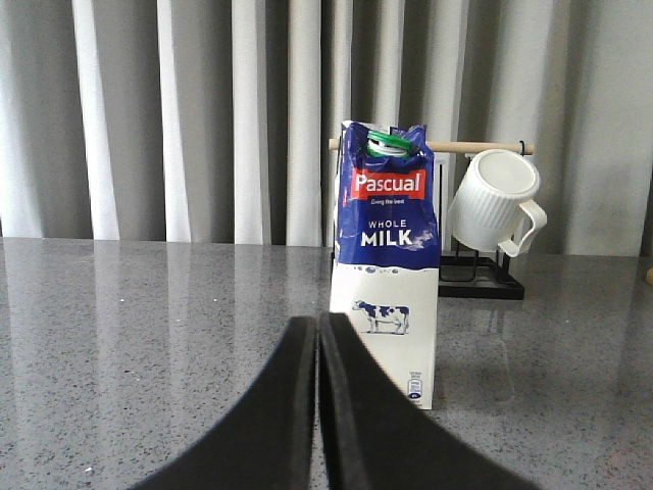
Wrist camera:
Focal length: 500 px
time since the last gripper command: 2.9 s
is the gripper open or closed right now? the gripper is closed.
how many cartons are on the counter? there is one carton on the counter.
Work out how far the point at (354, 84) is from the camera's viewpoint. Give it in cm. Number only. 74.3
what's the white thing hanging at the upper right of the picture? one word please mug
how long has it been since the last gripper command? it has been 2.9 s since the last gripper command.
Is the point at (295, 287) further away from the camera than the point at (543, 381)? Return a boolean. True
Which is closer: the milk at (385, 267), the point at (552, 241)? milk at (385, 267)
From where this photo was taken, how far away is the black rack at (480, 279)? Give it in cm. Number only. 63.5
